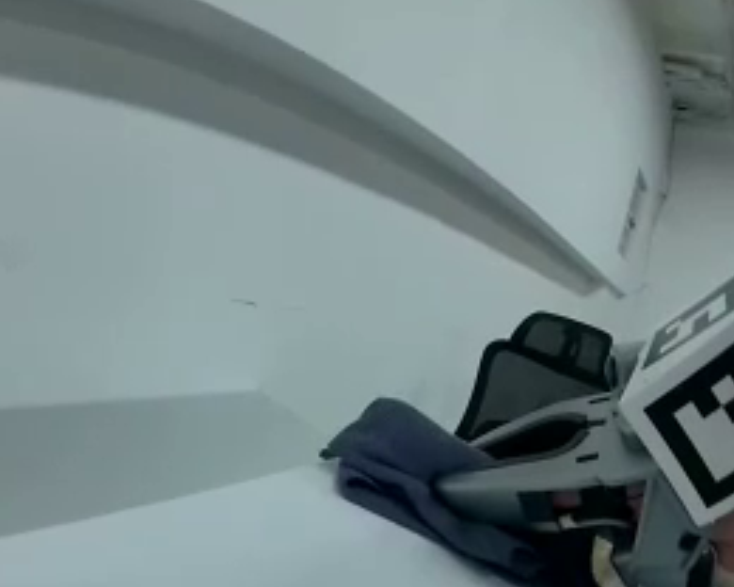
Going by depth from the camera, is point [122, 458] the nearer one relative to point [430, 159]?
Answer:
yes
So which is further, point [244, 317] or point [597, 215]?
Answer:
point [597, 215]
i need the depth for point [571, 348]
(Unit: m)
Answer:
about 1.39 m
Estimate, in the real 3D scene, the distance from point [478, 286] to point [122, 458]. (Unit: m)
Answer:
about 1.43 m
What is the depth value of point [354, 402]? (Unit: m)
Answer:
about 1.34 m
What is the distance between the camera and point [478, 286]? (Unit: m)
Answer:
about 1.71 m
